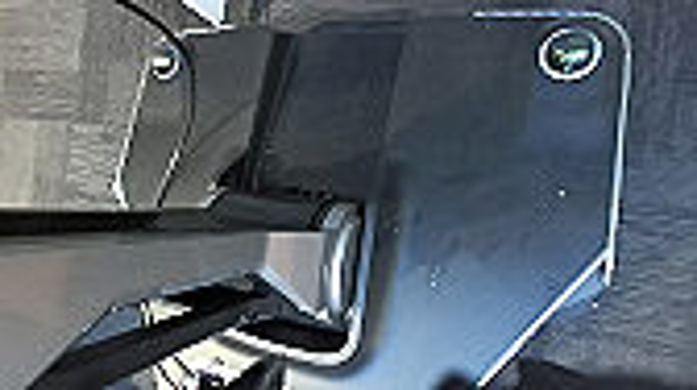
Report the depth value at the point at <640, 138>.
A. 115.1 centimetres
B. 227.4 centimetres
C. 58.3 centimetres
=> C
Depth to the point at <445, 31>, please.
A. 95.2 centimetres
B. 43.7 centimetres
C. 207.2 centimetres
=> B
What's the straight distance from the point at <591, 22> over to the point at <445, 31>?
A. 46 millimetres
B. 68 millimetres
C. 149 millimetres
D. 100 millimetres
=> C
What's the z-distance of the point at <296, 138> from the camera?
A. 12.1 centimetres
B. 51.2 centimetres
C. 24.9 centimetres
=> B
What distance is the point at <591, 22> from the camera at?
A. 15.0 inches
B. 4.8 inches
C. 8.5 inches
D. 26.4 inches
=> A
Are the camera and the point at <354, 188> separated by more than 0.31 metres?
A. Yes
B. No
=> A
